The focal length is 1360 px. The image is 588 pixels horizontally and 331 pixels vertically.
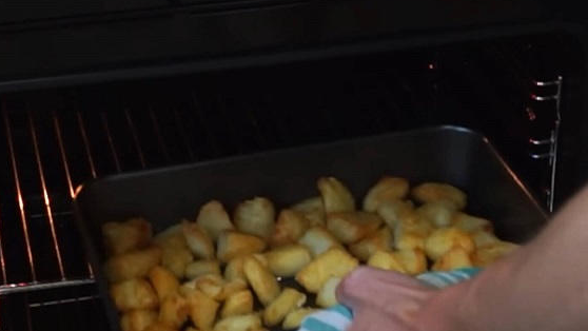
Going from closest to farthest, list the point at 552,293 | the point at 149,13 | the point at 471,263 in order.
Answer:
the point at 552,293 < the point at 149,13 < the point at 471,263

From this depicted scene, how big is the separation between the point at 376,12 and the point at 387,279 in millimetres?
205

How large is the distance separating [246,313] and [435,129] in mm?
266

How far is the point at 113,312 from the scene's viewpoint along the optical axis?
112 centimetres

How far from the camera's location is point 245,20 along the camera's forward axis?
102 cm

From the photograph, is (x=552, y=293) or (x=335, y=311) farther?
(x=335, y=311)

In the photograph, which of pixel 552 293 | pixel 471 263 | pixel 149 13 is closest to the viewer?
pixel 552 293

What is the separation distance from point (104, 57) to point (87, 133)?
0.33 m

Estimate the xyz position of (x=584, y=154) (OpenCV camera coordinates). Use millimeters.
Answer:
(247, -9, 1159)

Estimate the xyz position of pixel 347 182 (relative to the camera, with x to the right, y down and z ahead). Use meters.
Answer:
(0.05, 0.02, 1.29)

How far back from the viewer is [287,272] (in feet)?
3.99

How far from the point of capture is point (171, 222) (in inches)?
49.7

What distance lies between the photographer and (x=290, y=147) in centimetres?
128

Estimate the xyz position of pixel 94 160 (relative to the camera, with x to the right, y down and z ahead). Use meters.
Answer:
(-0.19, 0.00, 1.33)

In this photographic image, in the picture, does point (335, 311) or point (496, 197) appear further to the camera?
point (496, 197)

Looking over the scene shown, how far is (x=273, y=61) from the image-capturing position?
3.44 ft

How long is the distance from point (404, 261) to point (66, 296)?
355 millimetres

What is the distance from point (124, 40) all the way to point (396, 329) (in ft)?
0.96

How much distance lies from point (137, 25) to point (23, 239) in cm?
38

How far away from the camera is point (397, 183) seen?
128 centimetres

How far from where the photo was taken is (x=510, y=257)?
0.79m

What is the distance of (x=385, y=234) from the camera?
1241 millimetres

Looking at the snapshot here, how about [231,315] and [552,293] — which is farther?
[231,315]
